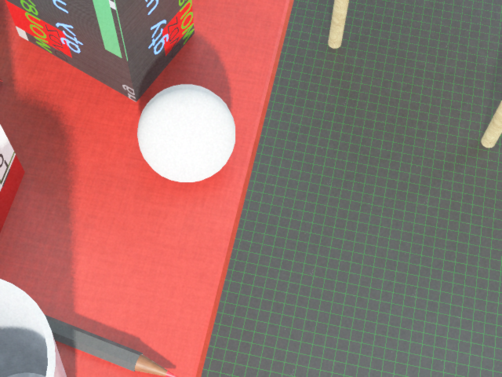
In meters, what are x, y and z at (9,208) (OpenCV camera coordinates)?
(-0.142, 0.012, 0.464)

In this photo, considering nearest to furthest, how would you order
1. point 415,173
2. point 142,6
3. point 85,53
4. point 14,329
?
point 14,329, point 142,6, point 85,53, point 415,173

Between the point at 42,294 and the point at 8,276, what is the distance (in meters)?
0.02

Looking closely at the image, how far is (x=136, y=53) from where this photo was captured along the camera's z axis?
0.47m

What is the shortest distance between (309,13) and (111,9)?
1.33 m

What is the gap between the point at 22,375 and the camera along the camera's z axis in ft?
1.37

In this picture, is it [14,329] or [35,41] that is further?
[35,41]

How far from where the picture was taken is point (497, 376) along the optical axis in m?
1.35

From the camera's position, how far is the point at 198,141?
43.0 centimetres

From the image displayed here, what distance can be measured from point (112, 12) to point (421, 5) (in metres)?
1.40

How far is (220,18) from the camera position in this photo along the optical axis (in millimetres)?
531

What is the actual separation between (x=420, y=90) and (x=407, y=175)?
202mm

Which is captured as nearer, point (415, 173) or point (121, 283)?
point (121, 283)

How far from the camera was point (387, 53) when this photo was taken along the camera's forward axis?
65.30 inches

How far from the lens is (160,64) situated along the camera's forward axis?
0.50 m

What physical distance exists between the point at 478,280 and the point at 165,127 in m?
1.12

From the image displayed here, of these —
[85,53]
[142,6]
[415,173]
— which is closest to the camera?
[142,6]

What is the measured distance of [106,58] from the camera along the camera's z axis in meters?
0.47

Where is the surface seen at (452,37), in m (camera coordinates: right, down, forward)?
(0.430, -0.323, 1.680)

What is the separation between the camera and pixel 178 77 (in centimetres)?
50.9

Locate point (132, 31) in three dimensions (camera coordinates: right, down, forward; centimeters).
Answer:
(-6.7, -9.0, 44.8)

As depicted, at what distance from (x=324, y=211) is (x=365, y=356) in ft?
0.93

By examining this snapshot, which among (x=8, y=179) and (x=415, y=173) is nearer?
(x=8, y=179)
